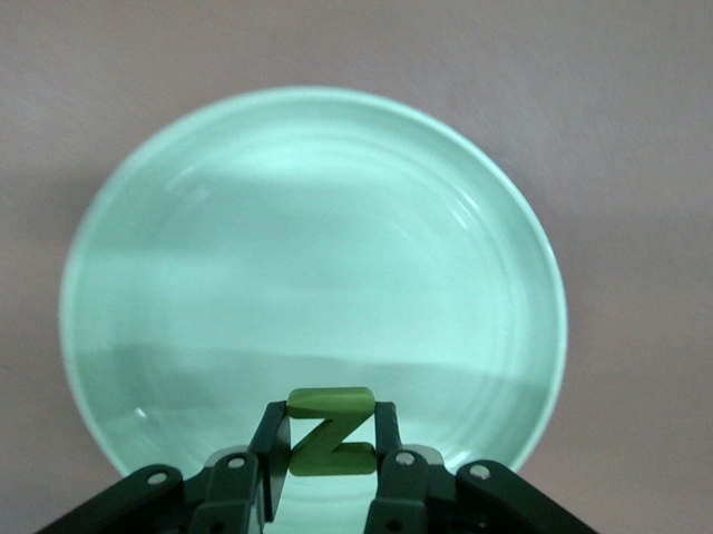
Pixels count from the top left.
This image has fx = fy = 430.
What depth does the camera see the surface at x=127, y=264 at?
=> 17.8 centimetres
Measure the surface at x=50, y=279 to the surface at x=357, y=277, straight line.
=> 13.6 centimetres
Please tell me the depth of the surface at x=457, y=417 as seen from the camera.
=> 19.7 centimetres
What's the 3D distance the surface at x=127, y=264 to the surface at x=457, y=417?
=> 15.9 centimetres
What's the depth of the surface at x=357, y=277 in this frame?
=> 18.6 centimetres
